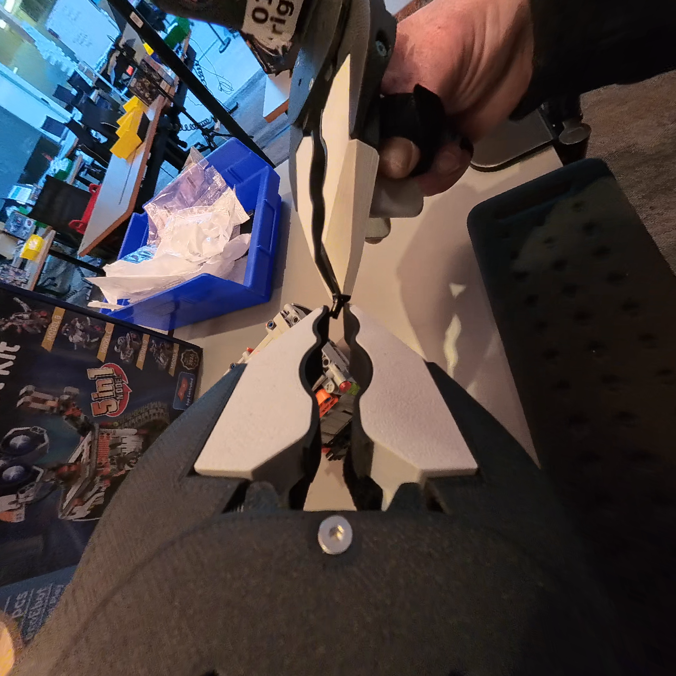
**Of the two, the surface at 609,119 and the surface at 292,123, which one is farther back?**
The surface at 609,119

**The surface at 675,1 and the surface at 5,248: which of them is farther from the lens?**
The surface at 5,248

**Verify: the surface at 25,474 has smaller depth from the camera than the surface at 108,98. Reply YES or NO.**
YES

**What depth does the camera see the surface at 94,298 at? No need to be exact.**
387 cm

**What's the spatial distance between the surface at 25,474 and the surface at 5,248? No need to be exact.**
541 cm

